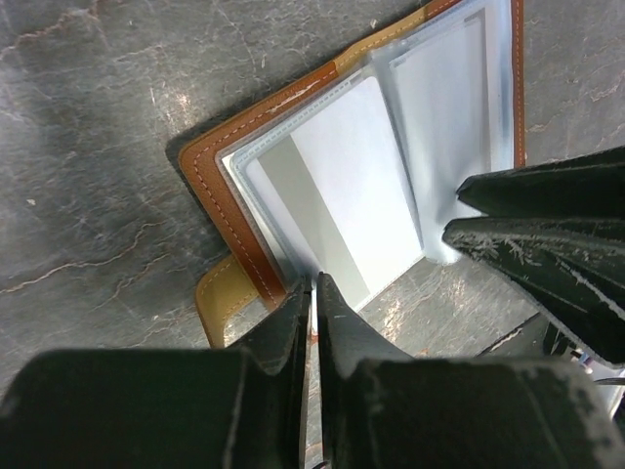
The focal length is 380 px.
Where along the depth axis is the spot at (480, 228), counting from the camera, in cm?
14.3 cm

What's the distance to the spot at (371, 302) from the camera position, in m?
0.187 m

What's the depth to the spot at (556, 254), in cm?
13.3 cm

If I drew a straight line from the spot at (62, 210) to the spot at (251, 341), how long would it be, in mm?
61 mm

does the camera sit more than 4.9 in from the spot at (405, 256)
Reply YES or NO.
YES

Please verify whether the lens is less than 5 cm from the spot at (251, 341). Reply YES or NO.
NO

